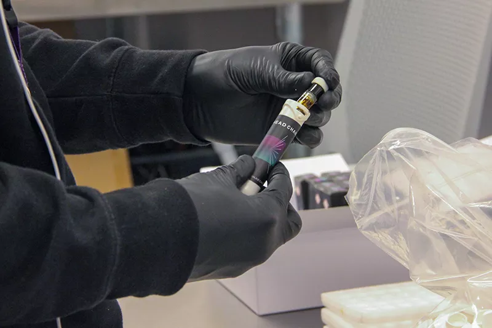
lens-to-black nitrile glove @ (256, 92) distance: 0.869 m
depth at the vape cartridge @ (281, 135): 0.781 m
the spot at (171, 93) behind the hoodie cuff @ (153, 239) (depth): 0.222 m
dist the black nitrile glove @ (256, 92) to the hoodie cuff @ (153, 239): 0.263 m
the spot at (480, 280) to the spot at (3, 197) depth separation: 0.102 m
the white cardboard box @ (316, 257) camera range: 0.872 m
